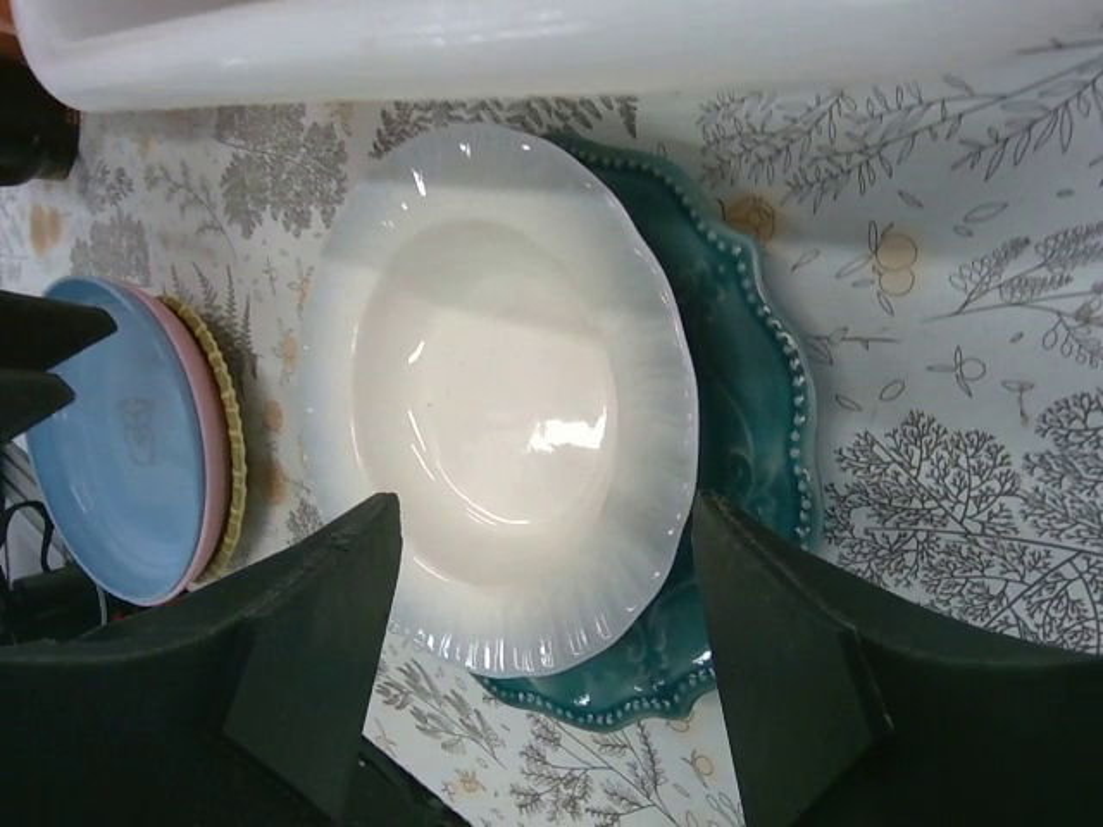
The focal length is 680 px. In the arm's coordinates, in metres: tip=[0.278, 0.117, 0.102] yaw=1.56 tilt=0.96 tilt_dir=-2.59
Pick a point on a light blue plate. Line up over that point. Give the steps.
Light blue plate: at (116, 457)
Where the gripper would land: (647, 478)
Offset right in the picture ≈ -0.403 m
Offset up in the picture ≈ -0.035 m (measured parallel to the ground, though from here the point appears above the landing spot)
Picture right, in the arm's axes = (cos(yaw), sin(yaw)) = (cos(1.56), sin(1.56)) = (0.011, 1.000)
Picture up, in the arm's axes = (-sin(yaw), cos(yaw)) = (-1.000, 0.011)
Move = offset right × picture right + offset up × picture up = -0.403 × (0.011, 1.000) + (-0.035) × (-1.000, 0.011) = (0.031, -0.403) m
Target = tip + move = (0.278, 0.117) + (0.031, -0.403) = (0.309, -0.286) m
Distance to move = √(0.031² + (-0.403)²) = 0.404 m
Lined up before moving (within 0.02 m)? 0.404 ≥ 0.02, so no
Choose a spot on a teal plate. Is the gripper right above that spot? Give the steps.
Teal plate: at (748, 362)
Where the gripper would land: (647, 478)
Offset right in the picture ≈ 0.018 m
Offset up in the picture ≈ 0.031 m
Picture right, in the arm's axes = (cos(yaw), sin(yaw)) = (cos(1.56), sin(1.56)) = (0.011, 1.000)
Picture up, in the arm's axes = (-sin(yaw), cos(yaw)) = (-1.000, 0.011)
Move = offset right × picture right + offset up × picture up = 0.018 × (0.011, 1.000) + 0.031 × (-1.000, 0.011) = (-0.031, 0.018) m
Target = tip + move = (0.278, 0.117) + (-0.031, 0.018) = (0.247, 0.135) m
Distance to move = √((-0.031)² + 0.018²) = 0.036 m
Lined up (within 0.02 m)? 0.036 ≥ 0.02, so no
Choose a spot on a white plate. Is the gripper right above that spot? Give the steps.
White plate: at (500, 371)
Where the gripper would land: (647, 478)
Offset right in the picture ≈ -0.077 m
Offset up in the picture ≈ 0.026 m
Picture right, in the arm's axes = (cos(yaw), sin(yaw)) = (cos(1.56), sin(1.56)) = (0.011, 1.000)
Picture up, in the arm's axes = (-sin(yaw), cos(yaw)) = (-1.000, 0.011)
Move = offset right × picture right + offset up × picture up = -0.077 × (0.011, 1.000) + 0.026 × (-1.000, 0.011) = (-0.027, -0.077) m
Target = tip + move = (0.278, 0.117) + (-0.027, -0.077) = (0.251, 0.040) m
Distance to move = √((-0.027)² + (-0.077)²) = 0.082 m
Lined up (within 0.02 m)? 0.082 ≥ 0.02, so no
